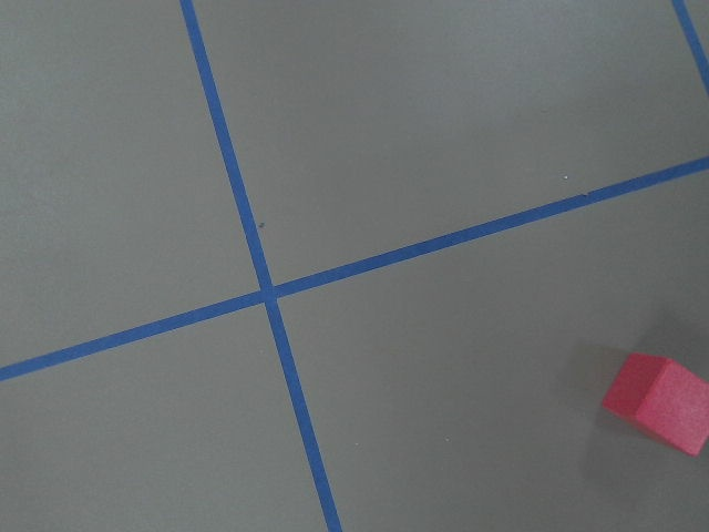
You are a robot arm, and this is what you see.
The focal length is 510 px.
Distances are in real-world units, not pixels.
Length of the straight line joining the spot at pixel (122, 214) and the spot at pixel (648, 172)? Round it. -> 43 cm
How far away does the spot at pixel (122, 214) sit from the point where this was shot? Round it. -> 41 cm
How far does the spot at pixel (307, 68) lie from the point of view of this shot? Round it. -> 43 cm
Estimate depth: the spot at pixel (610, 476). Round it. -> 39 cm
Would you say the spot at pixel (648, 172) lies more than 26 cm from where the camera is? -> Yes
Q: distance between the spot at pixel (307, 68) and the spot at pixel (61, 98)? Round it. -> 20 cm
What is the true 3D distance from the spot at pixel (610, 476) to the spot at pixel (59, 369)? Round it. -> 43 cm
